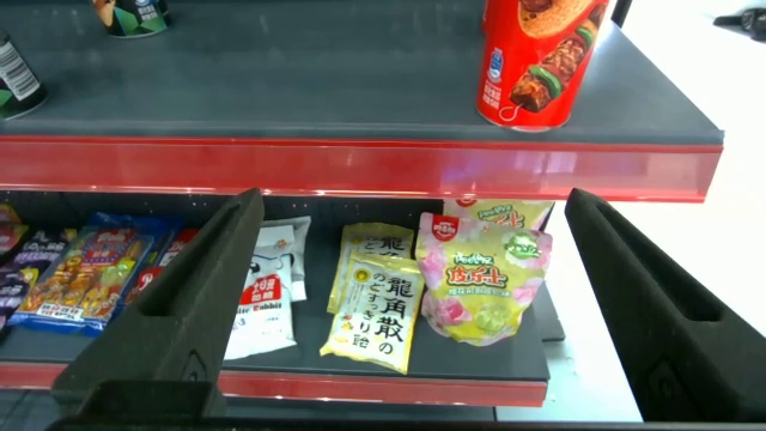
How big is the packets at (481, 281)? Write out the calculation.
True size ≈ 16.3 cm
Endpoints: (421, 268), (535, 294)
Apparent size = sqrt((535 - 421)^2 + (294 - 268)^2) = 117 px
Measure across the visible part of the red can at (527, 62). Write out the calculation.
True size ≈ 6.2 cm
Endpoints: (484, 59), (587, 67)
Apparent size = sqrt((587 - 484)^2 + (67 - 59)^2) = 103 px
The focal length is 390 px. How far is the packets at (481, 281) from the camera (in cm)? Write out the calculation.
Depth = focal length * true size / apparent size = 390 * 16.3 / 117 = 54.3 cm
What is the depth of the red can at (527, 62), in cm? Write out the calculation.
Depth = focal length * true size / apparent size = 390 * 6.2 / 103 = 23.5 cm
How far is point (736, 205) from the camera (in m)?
1.609
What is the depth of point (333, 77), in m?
0.326
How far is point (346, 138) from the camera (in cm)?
26.1
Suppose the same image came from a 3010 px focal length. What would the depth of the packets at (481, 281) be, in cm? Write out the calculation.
Depth = focal length * true size / apparent size = 3010 * 16.3 / 117 = 419.3 cm
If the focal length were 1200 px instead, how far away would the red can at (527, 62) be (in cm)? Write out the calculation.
Depth = focal length * true size / apparent size = 1200 * 6.2 / 103 = 72.2 cm
